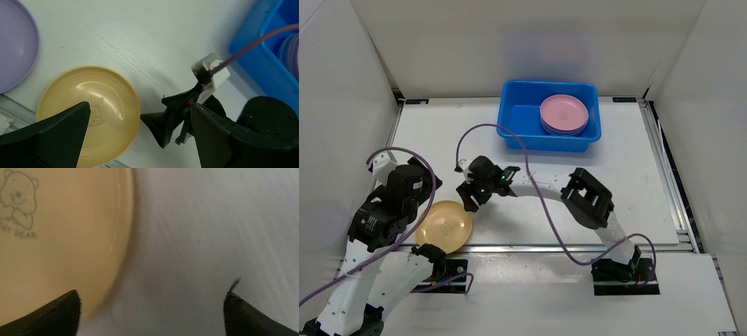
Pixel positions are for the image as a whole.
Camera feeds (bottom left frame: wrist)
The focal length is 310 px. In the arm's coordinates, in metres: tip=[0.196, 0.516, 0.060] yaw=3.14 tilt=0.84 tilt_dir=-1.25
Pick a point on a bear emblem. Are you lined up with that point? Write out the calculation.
Bear emblem: at (14, 204)
Spot straight below the gripper: (173, 285)
Error right in the image ≈ -0.113 m
Error up in the image ≈ 0.051 m
Image right, in the arm's axes = (cos(yaw), sin(yaw)) = (cos(3.14), sin(3.14)) = (-1.000, 0.002)
Image up, in the arm's axes = (-sin(yaw), cos(yaw)) = (-0.002, -1.000)
Move = error right · image right + error up · image up = -0.113 · (-1.000, 0.002) + 0.051 · (-0.002, -1.000) = (0.113, -0.051) m
New position = tip + move = (0.196, 0.516) + (0.113, -0.051) = (0.309, 0.465) m
Distance to move = √(0.113² + (-0.051)²) = 0.124 m
Lined up (within 0.02 m)? 0.124 ≥ 0.02, so no
